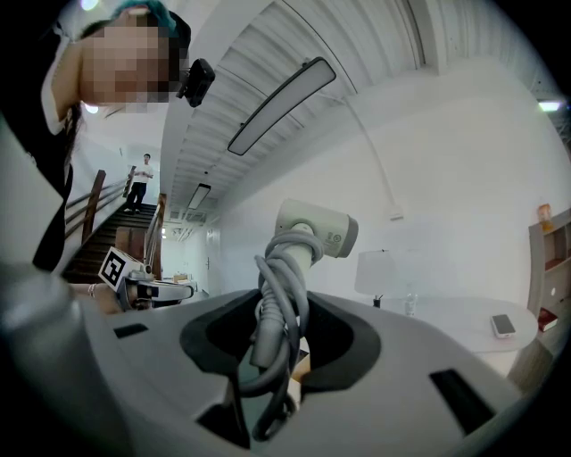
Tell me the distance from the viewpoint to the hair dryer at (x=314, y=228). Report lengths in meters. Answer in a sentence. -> That's 0.16 m.
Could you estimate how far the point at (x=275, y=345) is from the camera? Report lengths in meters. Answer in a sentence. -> The depth is 0.07 m.
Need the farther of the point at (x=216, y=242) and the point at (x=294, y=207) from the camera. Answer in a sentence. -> I'd go with the point at (x=216, y=242).
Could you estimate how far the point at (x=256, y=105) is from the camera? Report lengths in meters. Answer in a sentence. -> It's about 1.16 m away.
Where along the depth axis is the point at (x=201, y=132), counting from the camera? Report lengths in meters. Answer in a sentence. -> The depth is 1.36 m.
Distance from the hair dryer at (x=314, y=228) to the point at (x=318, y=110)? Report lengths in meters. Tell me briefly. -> Approximately 1.74 m.
